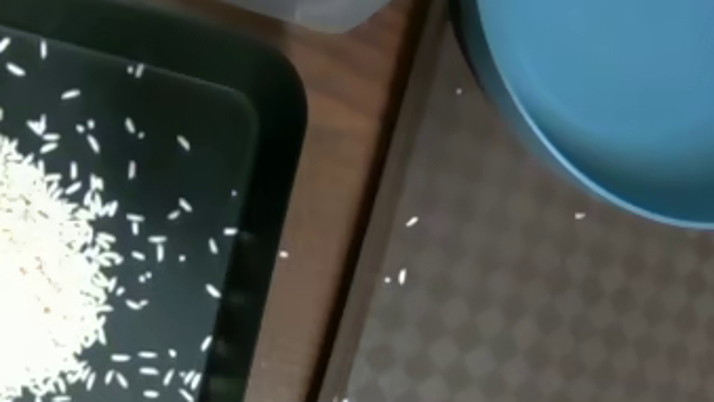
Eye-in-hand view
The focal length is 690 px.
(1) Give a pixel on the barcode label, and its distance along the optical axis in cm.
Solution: Not in frame.
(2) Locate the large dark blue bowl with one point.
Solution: (687, 24)
